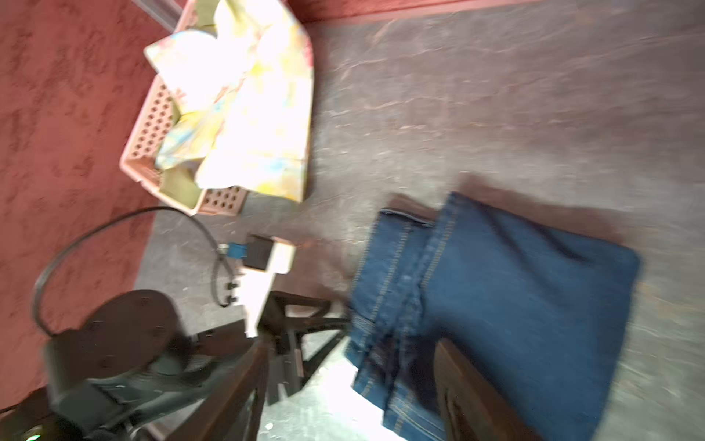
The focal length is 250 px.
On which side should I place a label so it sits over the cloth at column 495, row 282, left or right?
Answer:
right
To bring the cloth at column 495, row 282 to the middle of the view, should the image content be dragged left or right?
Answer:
left
